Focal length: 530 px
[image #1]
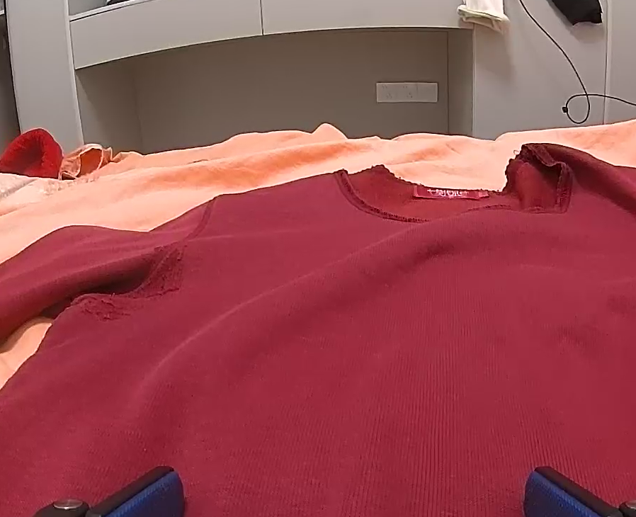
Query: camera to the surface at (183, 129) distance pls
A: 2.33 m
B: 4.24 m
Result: A: 2.33 m
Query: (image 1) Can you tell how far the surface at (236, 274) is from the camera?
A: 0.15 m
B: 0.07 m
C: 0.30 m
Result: C: 0.30 m
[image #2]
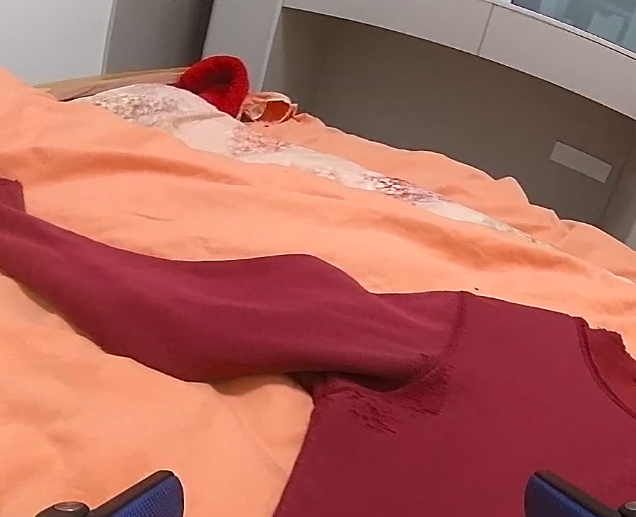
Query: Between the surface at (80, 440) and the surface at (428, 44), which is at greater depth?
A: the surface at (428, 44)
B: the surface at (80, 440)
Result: A: the surface at (428, 44)
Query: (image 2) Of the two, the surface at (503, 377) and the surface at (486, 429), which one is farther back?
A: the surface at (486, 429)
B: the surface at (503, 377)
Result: B: the surface at (503, 377)
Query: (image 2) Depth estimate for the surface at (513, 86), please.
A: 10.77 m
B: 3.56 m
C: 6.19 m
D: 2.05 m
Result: D: 2.05 m
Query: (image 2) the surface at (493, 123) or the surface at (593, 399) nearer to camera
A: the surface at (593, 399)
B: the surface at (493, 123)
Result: A: the surface at (593, 399)
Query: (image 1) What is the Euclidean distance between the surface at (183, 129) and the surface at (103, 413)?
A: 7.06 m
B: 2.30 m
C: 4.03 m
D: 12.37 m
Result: B: 2.30 m
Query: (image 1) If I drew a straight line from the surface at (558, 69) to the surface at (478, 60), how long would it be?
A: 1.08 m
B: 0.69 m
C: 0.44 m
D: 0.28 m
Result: D: 0.28 m
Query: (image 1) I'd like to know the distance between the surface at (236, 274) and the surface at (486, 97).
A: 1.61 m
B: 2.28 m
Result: A: 1.61 m
